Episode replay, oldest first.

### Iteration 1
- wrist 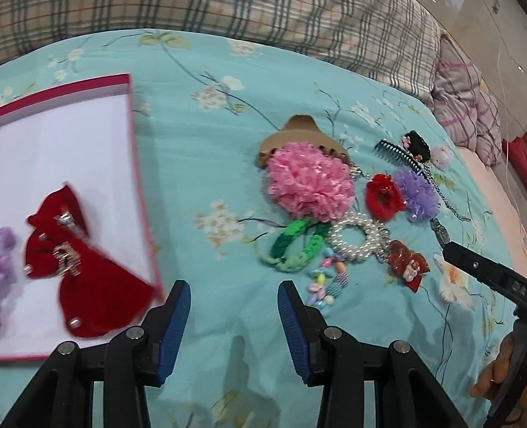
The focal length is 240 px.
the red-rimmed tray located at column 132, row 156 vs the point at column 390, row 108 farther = the point at column 390, row 108

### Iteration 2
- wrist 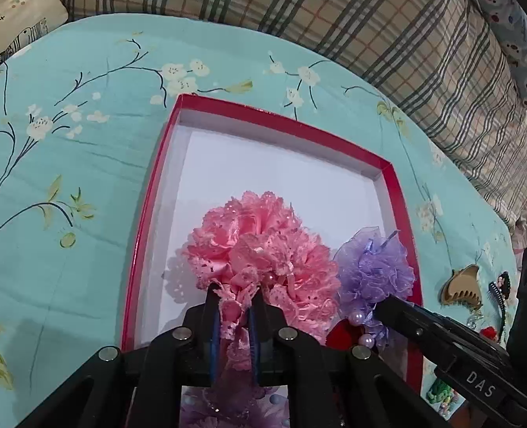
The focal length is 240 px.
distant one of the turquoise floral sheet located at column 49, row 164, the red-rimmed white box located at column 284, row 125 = the red-rimmed white box

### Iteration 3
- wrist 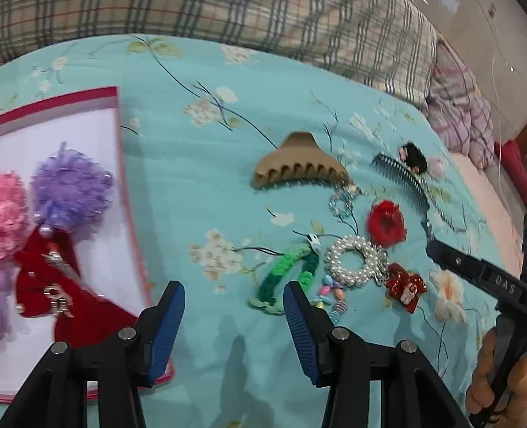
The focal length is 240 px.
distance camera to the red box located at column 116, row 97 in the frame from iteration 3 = 0.21 m
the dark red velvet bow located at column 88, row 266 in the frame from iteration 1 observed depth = 0.13 m
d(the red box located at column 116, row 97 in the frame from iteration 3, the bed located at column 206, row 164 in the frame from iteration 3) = 0.13 m
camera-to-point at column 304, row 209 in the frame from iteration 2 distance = 0.18 m
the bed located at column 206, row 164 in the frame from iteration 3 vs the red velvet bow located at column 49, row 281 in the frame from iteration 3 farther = the bed
